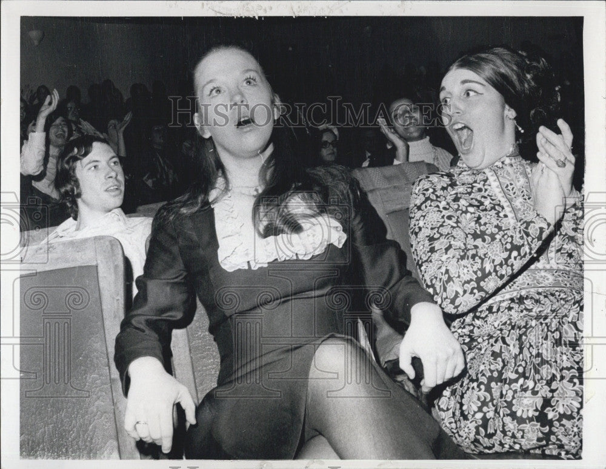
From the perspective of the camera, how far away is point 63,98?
8.45ft

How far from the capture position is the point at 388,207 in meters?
2.56

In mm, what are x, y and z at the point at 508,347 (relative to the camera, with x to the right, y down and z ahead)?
(835, 460, 2387)

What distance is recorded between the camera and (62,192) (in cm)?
257

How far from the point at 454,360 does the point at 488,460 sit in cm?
45

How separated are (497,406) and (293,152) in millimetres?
1346

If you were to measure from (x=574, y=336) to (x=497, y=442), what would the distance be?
0.56m

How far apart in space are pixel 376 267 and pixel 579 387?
993 mm

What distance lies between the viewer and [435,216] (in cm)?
248

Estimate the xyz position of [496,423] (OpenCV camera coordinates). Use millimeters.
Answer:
(773, 757, 2355)

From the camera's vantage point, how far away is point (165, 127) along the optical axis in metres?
2.56

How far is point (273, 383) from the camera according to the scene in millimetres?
2473

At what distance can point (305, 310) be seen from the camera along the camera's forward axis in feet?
8.15

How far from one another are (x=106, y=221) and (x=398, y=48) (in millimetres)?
1486

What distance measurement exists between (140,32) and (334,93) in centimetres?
89

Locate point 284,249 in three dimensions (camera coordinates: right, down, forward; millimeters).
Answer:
(-78, 62, 2496)

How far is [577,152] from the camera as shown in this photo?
259 centimetres

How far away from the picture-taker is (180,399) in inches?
96.5
